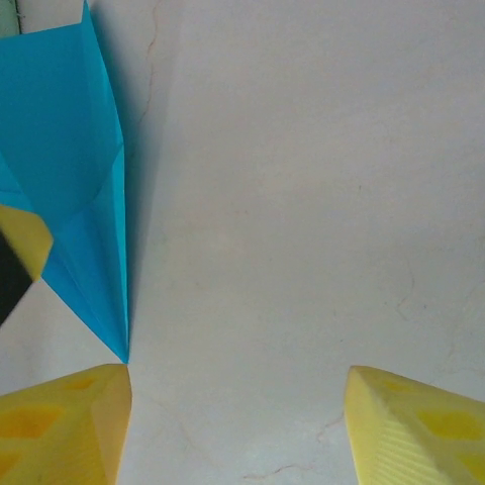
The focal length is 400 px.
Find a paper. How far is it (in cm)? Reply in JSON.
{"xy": [37, 88], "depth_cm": 21.0}
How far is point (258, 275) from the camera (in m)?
0.183
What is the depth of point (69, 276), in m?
0.232
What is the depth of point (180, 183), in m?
0.203
